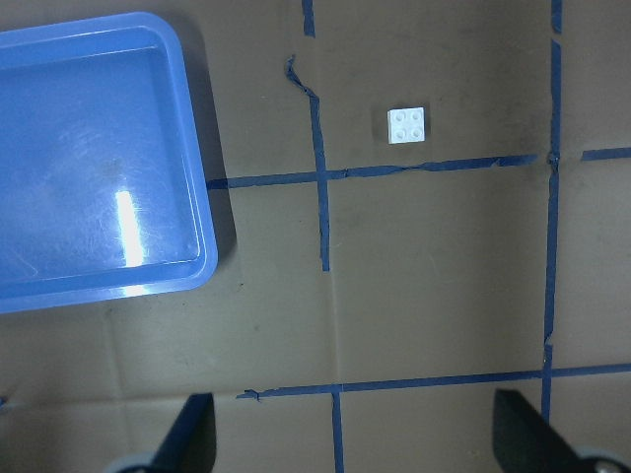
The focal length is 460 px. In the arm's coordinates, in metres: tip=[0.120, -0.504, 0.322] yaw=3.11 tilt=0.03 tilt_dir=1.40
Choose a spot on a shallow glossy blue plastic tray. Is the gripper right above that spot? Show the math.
Shallow glossy blue plastic tray: at (105, 209)
Where the gripper would land: (330, 247)
Gap right in the picture ~ -0.234 m
Gap up in the picture ~ 0.046 m
Picture right, in the arm's axes = (cos(yaw), sin(yaw)) = (cos(3.11), sin(3.11)) = (-1.000, 0.032)
Picture up, in the arm's axes = (-sin(yaw), cos(yaw)) = (-0.032, -1.000)
Move = gap right * picture right + gap up * picture up = -0.234 * (-1.000, 0.032) + 0.046 * (-0.032, -1.000) = (0.233, -0.053) m
New position = tip + move = (0.120, -0.504) + (0.233, -0.053) = (0.353, -0.557) m
Length of the move = sqrt(0.233**2 + (-0.053)**2) = 0.239 m
Lined up (within 0.02 m)? 0.239 >= 0.02, so no
